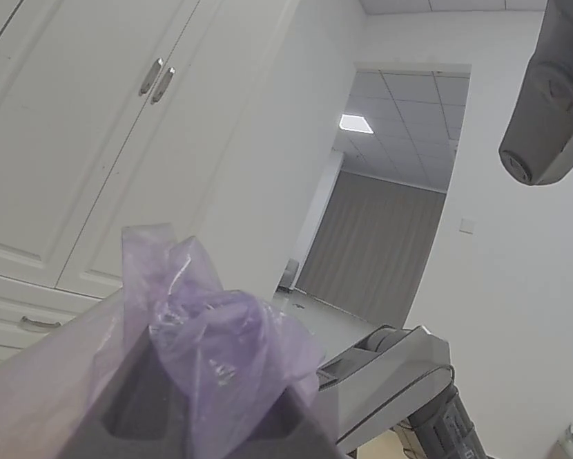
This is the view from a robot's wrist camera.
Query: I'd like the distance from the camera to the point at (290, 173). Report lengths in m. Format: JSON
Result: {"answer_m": 2.45}
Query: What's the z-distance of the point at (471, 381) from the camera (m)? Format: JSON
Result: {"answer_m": 2.08}
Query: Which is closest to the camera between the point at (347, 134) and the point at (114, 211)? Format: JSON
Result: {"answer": "point at (114, 211)"}
